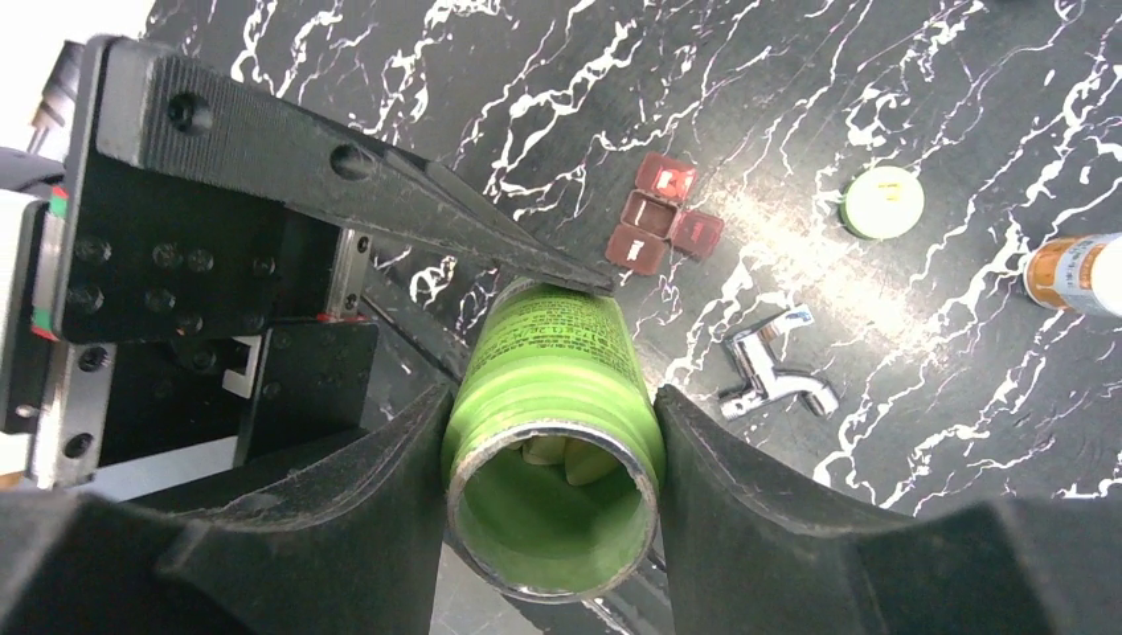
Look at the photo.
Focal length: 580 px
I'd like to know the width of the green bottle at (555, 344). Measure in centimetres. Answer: 4.7 centimetres.
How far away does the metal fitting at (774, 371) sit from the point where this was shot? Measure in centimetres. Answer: 41.9 centimetres.
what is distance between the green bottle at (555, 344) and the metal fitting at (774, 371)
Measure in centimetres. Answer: 33.0 centimetres.
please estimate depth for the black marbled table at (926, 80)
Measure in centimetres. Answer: 39.4 centimetres.
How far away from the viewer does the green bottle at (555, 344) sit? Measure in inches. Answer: 5.1 inches.
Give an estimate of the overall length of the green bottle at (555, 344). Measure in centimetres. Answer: 7.9 centimetres.
